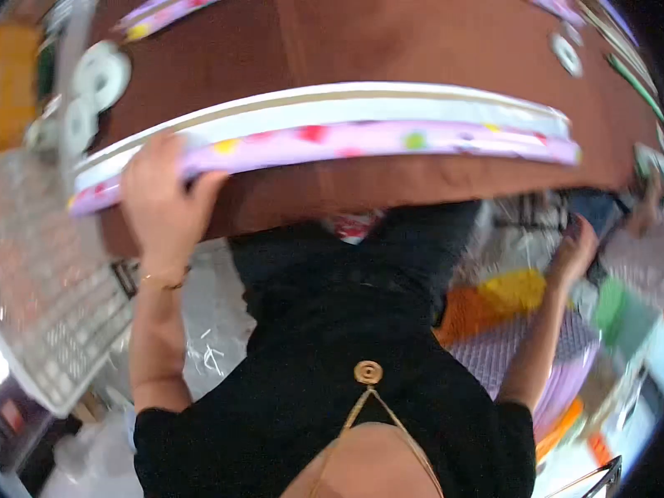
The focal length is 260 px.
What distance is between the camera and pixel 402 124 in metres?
0.197

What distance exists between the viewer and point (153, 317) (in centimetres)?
23.2

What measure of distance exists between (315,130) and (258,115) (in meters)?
0.053

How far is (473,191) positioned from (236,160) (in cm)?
25.1

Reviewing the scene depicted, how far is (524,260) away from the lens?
3.788 feet

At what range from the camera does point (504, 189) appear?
25.5 cm

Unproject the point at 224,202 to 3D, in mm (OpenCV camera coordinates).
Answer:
(-105, -46, 233)

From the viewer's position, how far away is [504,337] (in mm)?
709

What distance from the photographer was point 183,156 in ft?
0.638

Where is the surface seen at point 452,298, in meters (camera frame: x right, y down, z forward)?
(0.561, 0.224, 1.069)

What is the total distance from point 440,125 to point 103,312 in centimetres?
82.7

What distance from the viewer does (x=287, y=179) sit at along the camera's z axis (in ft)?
0.757

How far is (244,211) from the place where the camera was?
0.243 m

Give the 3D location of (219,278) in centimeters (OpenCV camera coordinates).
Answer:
(-52.0, 13.7, 109.5)

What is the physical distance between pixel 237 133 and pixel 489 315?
3.503ft

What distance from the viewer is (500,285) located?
1113 millimetres
